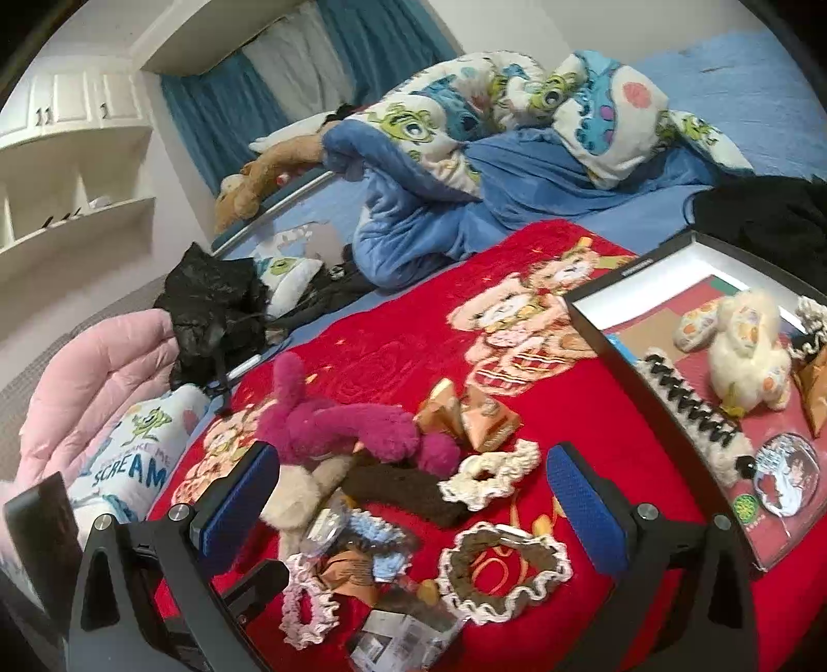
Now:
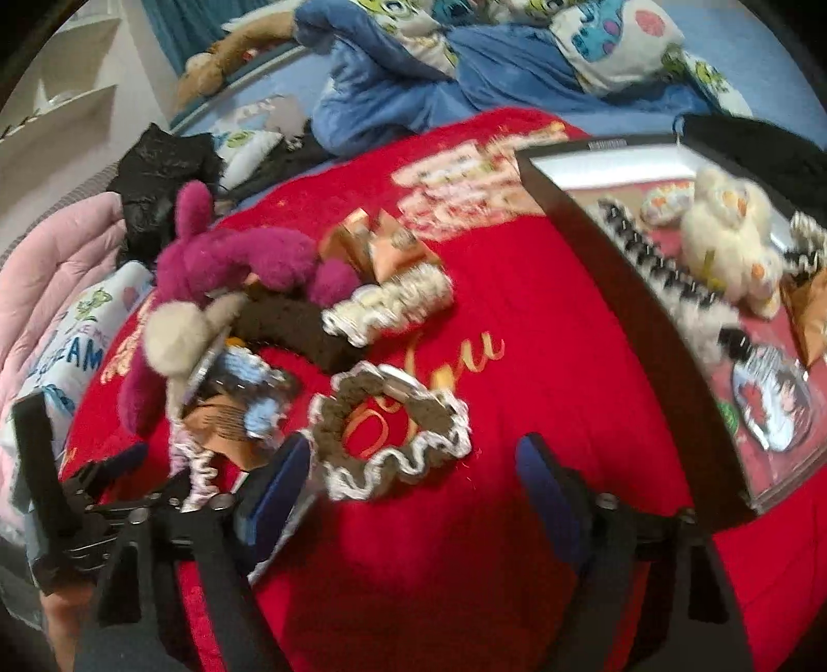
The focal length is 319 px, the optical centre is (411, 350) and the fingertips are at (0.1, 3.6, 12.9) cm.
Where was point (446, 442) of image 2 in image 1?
[556, 574]
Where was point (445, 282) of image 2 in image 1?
[536, 451]
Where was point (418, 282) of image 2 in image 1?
[518, 457]
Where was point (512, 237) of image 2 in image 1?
[574, 387]
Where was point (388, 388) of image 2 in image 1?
[504, 540]
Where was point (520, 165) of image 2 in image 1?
[566, 304]
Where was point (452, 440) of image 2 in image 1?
[560, 571]
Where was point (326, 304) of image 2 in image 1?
[435, 472]
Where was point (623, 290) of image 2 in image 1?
[668, 432]
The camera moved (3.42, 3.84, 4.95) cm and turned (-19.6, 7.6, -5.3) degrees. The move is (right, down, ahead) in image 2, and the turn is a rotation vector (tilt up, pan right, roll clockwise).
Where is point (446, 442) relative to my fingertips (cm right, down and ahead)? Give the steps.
In image 1: (556, 574)
Lens distortion: too large to triangulate
Estimated depth ≈ 11.1 cm
Right of the camera = (x - centre x) × depth / focal length = (446 - 411) × 11.1 / 319 = 1.2 cm
Down from the camera = (y - centre y) × depth / focal length = (442 - 350) × 11.1 / 319 = 3.2 cm
From the fingertips = (right, down, depth) - fingertips = (1.2, 3.2, 11.1) - (0.1, 3.6, 12.9) = (1.1, -0.4, -1.8) cm
If I closed now, would that point be between the fingertips? yes
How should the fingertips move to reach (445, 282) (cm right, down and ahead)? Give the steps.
In image 1: (536, 451)
Lens distortion: too large to triangulate
Estimated depth ≈ 16.2 cm
Right of the camera = (x - centre x) × depth / focal length = (445 - 411) × 16.2 / 319 = 1.7 cm
Down from the camera = (y - centre y) × depth / focal length = (282 - 350) × 16.2 / 319 = -3.5 cm
From the fingertips = (right, down, depth) - fingertips = (1.7, -3.5, 16.2) - (0.1, 3.6, 12.9) = (1.6, -7.1, 3.3) cm
If I closed now, would that point be between the fingertips? no
